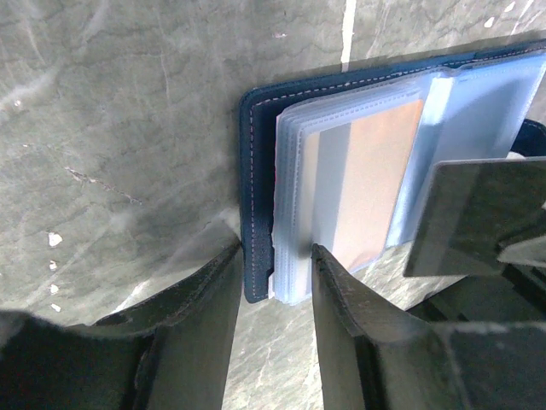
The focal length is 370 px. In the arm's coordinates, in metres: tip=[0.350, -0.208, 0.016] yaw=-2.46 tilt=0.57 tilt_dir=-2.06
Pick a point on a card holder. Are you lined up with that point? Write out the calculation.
Card holder: at (264, 102)
Where the gripper would land: (274, 250)
Gap right in the picture ≈ -0.001 m
Gap up in the picture ≈ 0.062 m
Picture right, in the arm's axes = (cos(yaw), sin(yaw)) = (cos(-2.46), sin(-2.46)) = (-0.777, -0.630)
Picture up, in the arm's axes = (-sin(yaw), cos(yaw)) = (0.630, -0.777)
Move = gap right × picture right + gap up × picture up = -0.001 × (-0.777, -0.630) + 0.062 × (0.630, -0.777) = (0.040, -0.048) m
Target = tip + move = (0.350, -0.208) + (0.040, -0.048) = (0.390, -0.256) m
Distance to move = √(0.040² + (-0.048)²) = 0.062 m
Lined up (within 0.02 m)? 0.062 ≥ 0.02, so no
